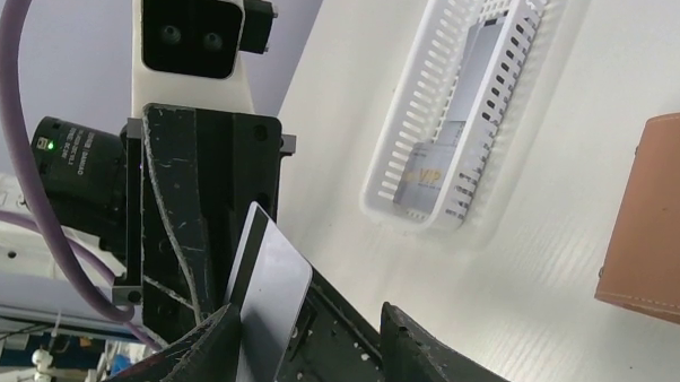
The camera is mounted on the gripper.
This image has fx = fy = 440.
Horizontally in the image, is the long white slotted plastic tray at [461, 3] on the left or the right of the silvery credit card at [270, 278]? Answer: right
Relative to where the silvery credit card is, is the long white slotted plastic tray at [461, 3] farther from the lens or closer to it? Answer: farther
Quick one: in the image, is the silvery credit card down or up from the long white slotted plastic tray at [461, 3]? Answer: down
